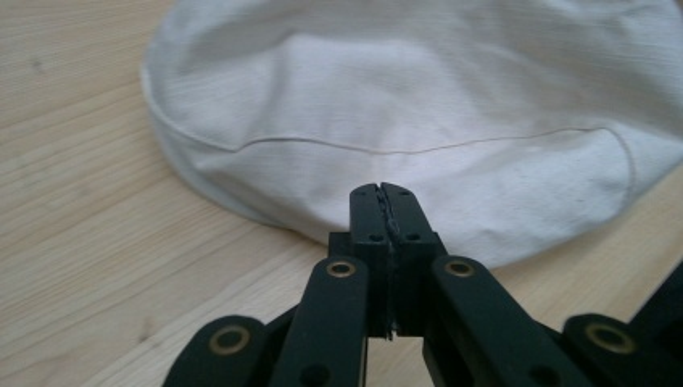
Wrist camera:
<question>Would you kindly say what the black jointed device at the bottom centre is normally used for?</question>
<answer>Gripping and picking up objects.</answer>
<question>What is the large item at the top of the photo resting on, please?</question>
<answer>A light wooden surface.</answer>
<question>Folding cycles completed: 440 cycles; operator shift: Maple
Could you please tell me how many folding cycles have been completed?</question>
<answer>A total of 440 cycles have been completed.</answer>
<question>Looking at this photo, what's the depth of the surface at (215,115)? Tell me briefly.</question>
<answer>Roughly 17.3 cm from the viewpoint.</answer>
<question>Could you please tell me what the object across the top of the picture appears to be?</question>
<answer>It is a pale, off-white fabric item with a stitched seam running across it.</answer>
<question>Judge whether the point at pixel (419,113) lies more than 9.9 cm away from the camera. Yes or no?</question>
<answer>Yes</answer>
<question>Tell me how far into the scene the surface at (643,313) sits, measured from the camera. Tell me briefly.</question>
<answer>Its depth is about 16.4 cm.</answer>
